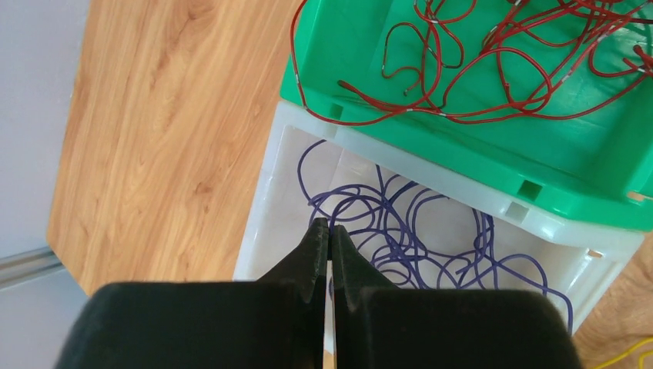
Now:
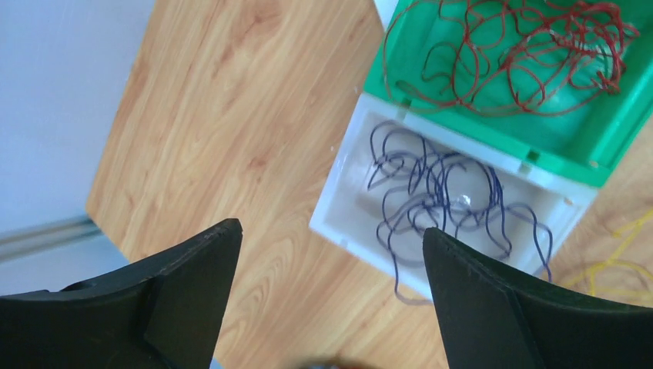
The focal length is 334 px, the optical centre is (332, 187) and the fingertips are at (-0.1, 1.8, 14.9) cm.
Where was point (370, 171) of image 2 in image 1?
[309, 208]
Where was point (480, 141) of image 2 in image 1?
[442, 167]
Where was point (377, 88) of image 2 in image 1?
[295, 93]
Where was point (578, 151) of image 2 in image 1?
[609, 177]
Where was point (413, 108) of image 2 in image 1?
[346, 118]
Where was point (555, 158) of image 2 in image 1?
[567, 193]
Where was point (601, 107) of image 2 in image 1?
[643, 103]
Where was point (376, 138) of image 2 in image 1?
[311, 162]
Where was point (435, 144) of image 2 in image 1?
[386, 169]
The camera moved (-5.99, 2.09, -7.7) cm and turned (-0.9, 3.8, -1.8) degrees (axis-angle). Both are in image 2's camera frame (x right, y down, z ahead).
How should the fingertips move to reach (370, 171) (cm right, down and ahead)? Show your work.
Match in image 1: (309, 208)
Lens distortion: small
Without the rotation = (309, 208) rotated by (0.9, -3.8, 1.8) degrees = (286, 202)
Shift in x = 286 - 370 = -84 px
Pixels from centre = 286 - 332 = -46 px
Depth = (focal length * move right - pixels from centre * move ahead) / shift = (334 * (-5.99) - (-46) * (-7.7)) / (-84) = (-2000.66 - 354.2) / (-84) = -2354.86 / (-84) = 28.0 cm
Right of the camera = (x - centre x) * depth / focal length = (370 - 332) * 28.0 / 334 = 3.2 cm
Down from the camera = (y - centre y) * depth / focal length = (171 - 187) * 28.0 / 334 = -1.3 cm
From the fingertips = (right, down, depth) - fingertips = (3.2, -1.3, 28.0) - (-0.1, 1.8, 14.9) = (3.3, -3.1, 13.1) cm
Is that point where the fingertips would close? no
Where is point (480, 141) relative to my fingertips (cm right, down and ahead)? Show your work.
Match in image 1: (442, 167)
Lens distortion: small
Without the rotation = (442, 167) rotated by (0.9, -3.8, 1.8) degrees = (419, 165)
Shift in x = 419 - 480 = -61 px
Pixels from centre = 419 - 332 = 87 px
Depth = (focal length * move right - pixels from centre * move ahead) / shift = (334 * (-5.99) - 87 * (-7.7)) / (-61) = (-2000.66 - (-669.9)) / (-61) = -1330.76 / (-61) = 21.8 cm
Right of the camera = (x - centre x) * depth / focal length = (480 - 332) * 21.8 / 334 = 9.7 cm
Down from the camera = (y - centre y) * depth / focal length = (141 - 187) * 21.8 / 334 = -3.0 cm
From the fingertips = (right, down, depth) - fingertips = (9.7, -3.0, 21.8) - (-0.1, 1.8, 14.9) = (9.8, -4.8, 6.9) cm
Is that point where the fingertips would close? no
